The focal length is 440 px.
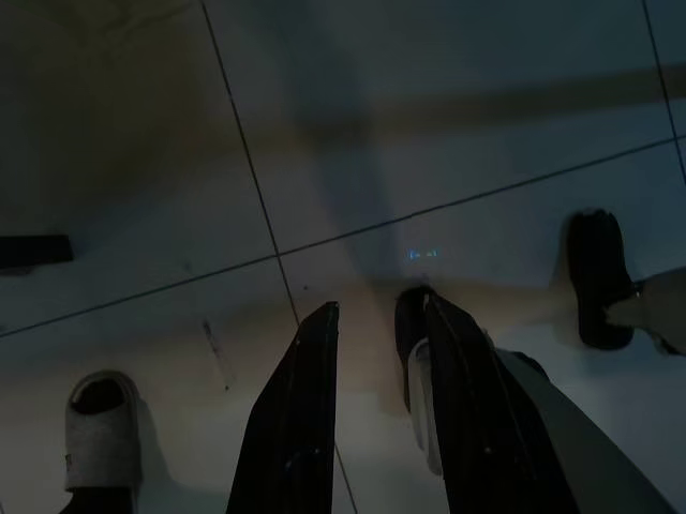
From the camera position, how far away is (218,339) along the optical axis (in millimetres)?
653

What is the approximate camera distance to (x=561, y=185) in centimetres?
61.0

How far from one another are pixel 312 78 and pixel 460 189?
0.27m

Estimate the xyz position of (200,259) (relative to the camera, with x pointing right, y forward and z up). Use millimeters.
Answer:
(-215, 645, -1)

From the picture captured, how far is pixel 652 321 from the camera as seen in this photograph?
0.50 metres

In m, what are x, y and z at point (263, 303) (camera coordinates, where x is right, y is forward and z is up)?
(-0.123, 0.649, -0.067)

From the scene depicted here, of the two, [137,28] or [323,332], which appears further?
[137,28]

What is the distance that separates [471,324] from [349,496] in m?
0.65

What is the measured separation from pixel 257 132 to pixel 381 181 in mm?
194

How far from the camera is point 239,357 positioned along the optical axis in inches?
25.76

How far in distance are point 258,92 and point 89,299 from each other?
40.2 centimetres

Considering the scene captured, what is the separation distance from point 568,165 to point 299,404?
0.64 meters

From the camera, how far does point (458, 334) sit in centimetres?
8.8

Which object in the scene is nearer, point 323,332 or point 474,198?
point 323,332

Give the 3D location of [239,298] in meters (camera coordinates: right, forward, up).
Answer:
(-0.158, 0.649, -0.058)

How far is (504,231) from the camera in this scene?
0.61 m

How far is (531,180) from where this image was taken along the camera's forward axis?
61.3cm

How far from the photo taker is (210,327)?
65.2 centimetres

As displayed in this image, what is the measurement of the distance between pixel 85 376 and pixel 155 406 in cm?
11.8

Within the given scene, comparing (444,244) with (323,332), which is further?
(444,244)

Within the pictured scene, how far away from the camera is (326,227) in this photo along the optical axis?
631mm
